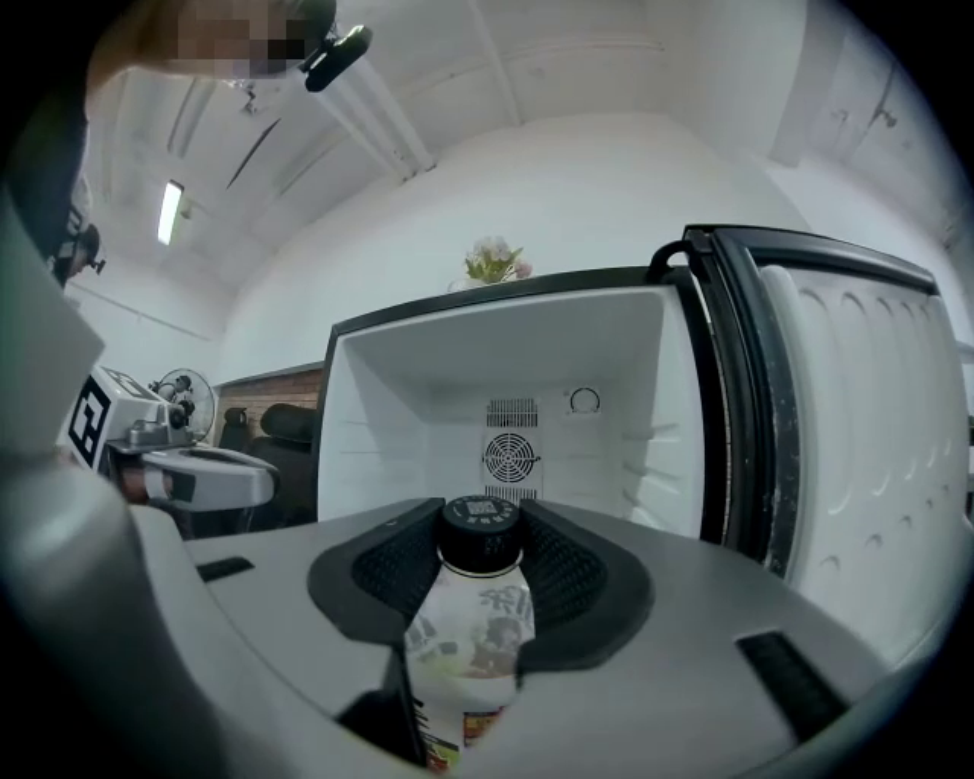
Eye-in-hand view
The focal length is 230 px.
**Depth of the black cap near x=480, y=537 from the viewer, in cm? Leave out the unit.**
8.2

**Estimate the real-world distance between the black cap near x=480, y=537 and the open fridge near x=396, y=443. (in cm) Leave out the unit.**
32.1

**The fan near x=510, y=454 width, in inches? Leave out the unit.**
3.2

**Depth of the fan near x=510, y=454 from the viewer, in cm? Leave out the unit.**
36.8

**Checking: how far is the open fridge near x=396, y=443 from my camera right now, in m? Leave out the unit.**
0.363

